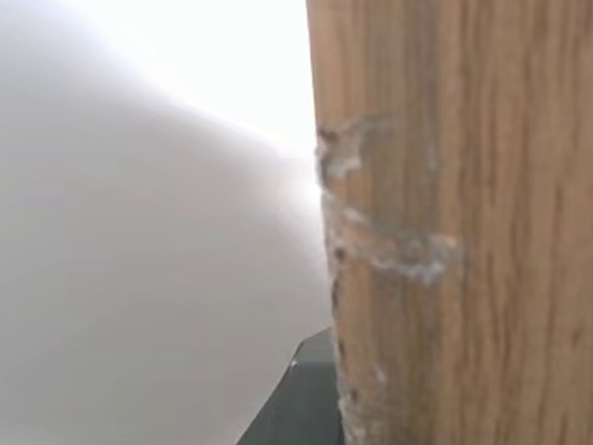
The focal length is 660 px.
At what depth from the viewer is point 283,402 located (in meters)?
0.07

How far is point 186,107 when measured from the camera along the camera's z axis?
19.1 centimetres

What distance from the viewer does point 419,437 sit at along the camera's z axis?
5.5 cm

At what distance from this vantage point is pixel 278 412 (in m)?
0.07

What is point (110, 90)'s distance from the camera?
0.18 meters

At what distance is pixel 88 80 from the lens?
17.3 centimetres

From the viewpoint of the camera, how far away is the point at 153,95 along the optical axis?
0.606 feet

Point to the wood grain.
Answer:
(548,274)
